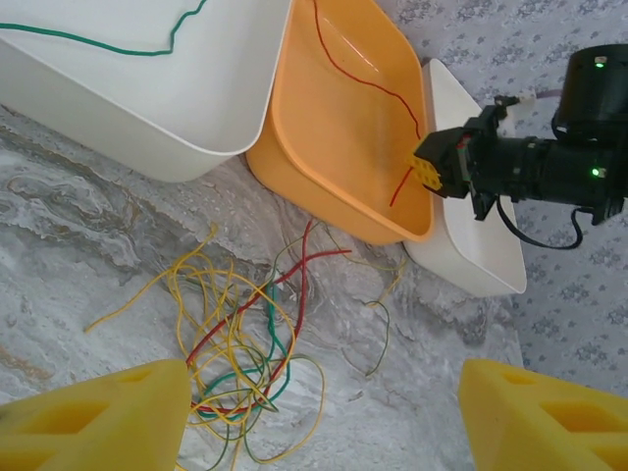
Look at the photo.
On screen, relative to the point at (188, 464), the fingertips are higher.
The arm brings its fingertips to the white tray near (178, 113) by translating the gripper 127 millimetres left, 24 millimetres up and 276 millimetres forward.
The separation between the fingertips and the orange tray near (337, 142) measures 423 millimetres.
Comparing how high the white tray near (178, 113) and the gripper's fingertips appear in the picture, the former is higher.
